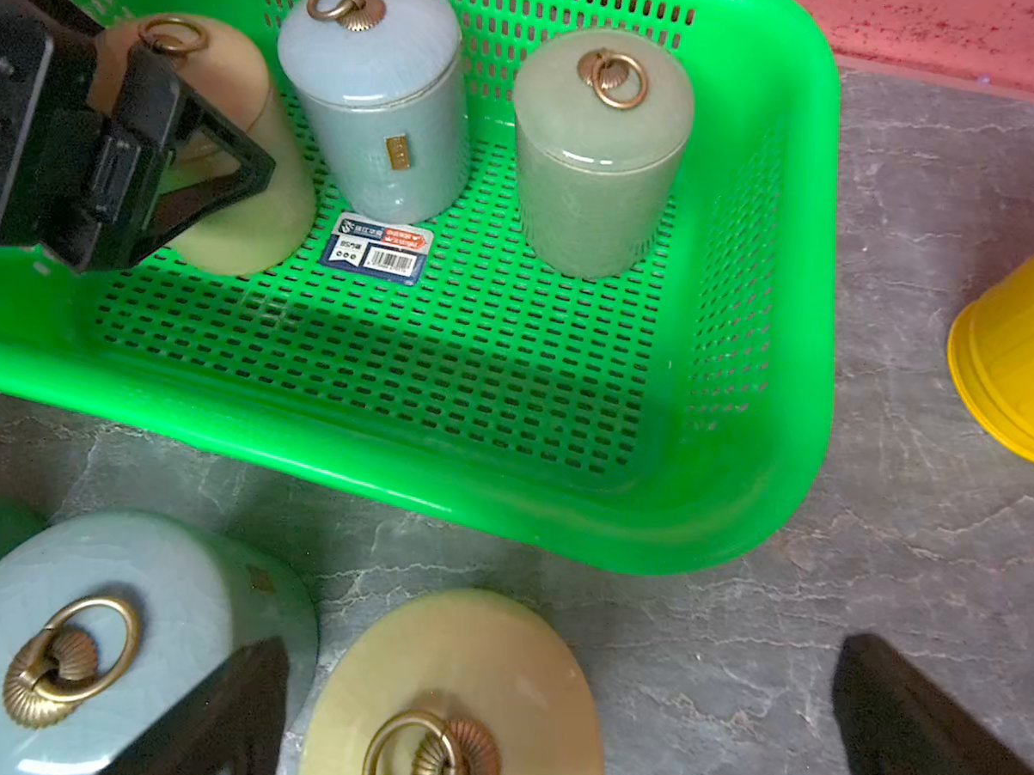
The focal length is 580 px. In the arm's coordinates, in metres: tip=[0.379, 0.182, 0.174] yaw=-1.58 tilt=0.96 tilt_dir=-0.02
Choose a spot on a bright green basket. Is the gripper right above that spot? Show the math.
Bright green basket: pixel (604, 421)
Spot straight below the gripper: (548, 675)
Error right in the image ≈ 0.027 m
Error up in the image ≈ 0.102 m
Image right, in the arm's axes = (cos(yaw), sin(yaw)) = (cos(-1.58), sin(-1.58)) = (-0.009, -1.000)
Image up, in the arm's axes = (-sin(yaw), cos(yaw)) = (1.000, -0.009)
Move = error right * image right + error up * image up = 0.027 * (-0.009, -1.000) + 0.102 * (1.000, -0.009) = (0.102, -0.028) m
Goal = tip + move = (0.379, 0.182) + (0.102, -0.028) = (0.481, 0.154) m
Distance to move = sqrt(0.102^2 + (-0.028)^2) = 0.106 m
Lined up (within 0.02 m)? 0.106 >= 0.02, so no
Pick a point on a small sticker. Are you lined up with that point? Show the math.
Small sticker: pixel (370, 249)
Spot straight below the gripper: (548, 675)
Error right in the image ≈ -0.098 m
Error up in the image ≈ 0.190 m
Image right, in the arm's axes = (cos(yaw), sin(yaw)) = (cos(-1.58), sin(-1.58)) = (-0.009, -1.000)
Image up, in the arm's axes = (-sin(yaw), cos(yaw)) = (1.000, -0.009)
Move = error right * image right + error up * image up = -0.098 * (-0.009, -1.000) + 0.190 * (1.000, -0.009) = (0.191, 0.096) m
Goal = tip + move = (0.379, 0.182) + (0.191, 0.096) = (0.570, 0.278) m
Distance to move = sqrt(0.191^2 + 0.096^2) = 0.214 m
Lined up (within 0.02 m)? 0.214 >= 0.02, so no
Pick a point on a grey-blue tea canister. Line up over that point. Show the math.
Grey-blue tea canister: pixel (370, 38)
Spot straight below the gripper: (548, 675)
Error right in the image ≈ -0.079 m
Error up in the image ≈ 0.224 m
Image right, in the arm's axes = (cos(yaw), sin(yaw)) = (cos(-1.58), sin(-1.58)) = (-0.009, -1.000)
Image up, in the arm's axes = (-sin(yaw), cos(yaw)) = (1.000, -0.009)
Move = error right * image right + error up * image up = -0.079 * (-0.009, -1.000) + 0.224 * (1.000, -0.009) = (0.225, 0.077) m
Goal = tip + move = (0.379, 0.182) + (0.225, 0.077) = (0.604, 0.259) m
Distance to move = sqrt(0.225^2 + 0.077^2) = 0.238 m
Already lined up (within 0.02 m)? 0.238 >= 0.02, so no
